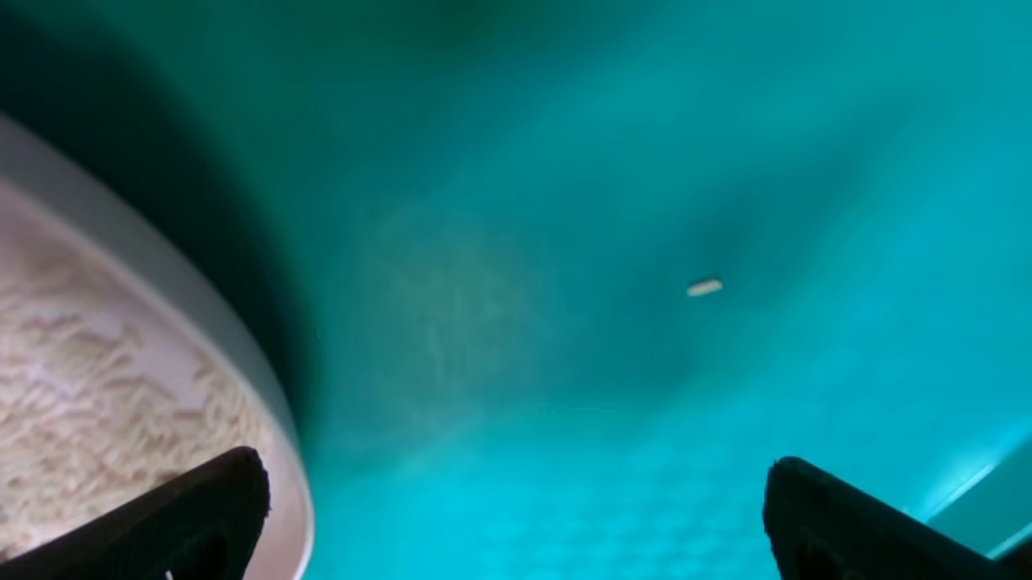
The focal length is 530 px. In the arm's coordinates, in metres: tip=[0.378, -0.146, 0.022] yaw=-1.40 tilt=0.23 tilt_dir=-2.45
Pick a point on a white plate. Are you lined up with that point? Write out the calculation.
White plate: pixel (70, 226)
Spot straight below the gripper: (501, 379)
Offset right in the picture ≈ -0.063 m
Offset up in the picture ≈ 0.046 m
Picture right, in the arm's axes = (cos(yaw), sin(yaw)) = (cos(-1.40), sin(-1.40)) = (0.170, -0.985)
Picture up, in the arm's axes = (-sin(yaw), cos(yaw)) = (0.985, 0.170)
Move = offset right * picture right + offset up * picture up = -0.063 * (0.170, -0.985) + 0.046 * (0.985, 0.170) = (0.035, 0.070) m
New position = tip + move = (0.378, -0.146) + (0.035, 0.070) = (0.413, -0.076) m
Distance to move = sqrt(0.035^2 + 0.070^2) = 0.078 m
Lined up (within 0.02 m)? 0.078 >= 0.02, so no
